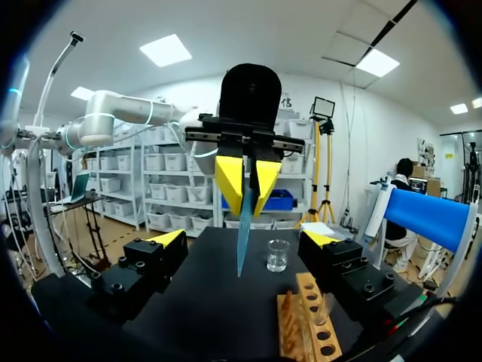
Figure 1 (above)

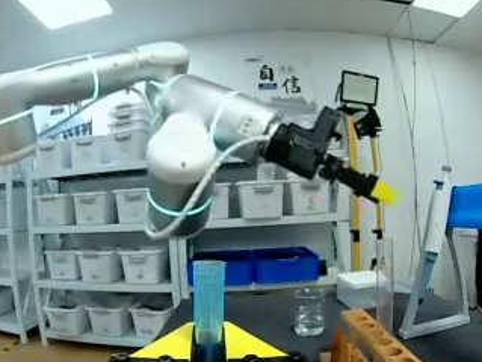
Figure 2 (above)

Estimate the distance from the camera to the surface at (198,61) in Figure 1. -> About 1.9m.
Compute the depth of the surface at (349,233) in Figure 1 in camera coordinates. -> About 0.5m.
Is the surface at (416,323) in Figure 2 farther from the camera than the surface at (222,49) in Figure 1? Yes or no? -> No.
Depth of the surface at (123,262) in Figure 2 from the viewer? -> About 2.0m.
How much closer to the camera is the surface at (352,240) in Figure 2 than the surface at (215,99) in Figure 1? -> 0.4m.
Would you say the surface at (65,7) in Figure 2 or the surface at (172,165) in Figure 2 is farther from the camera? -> The surface at (65,7) in Figure 2.
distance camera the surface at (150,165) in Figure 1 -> About 2.0m.
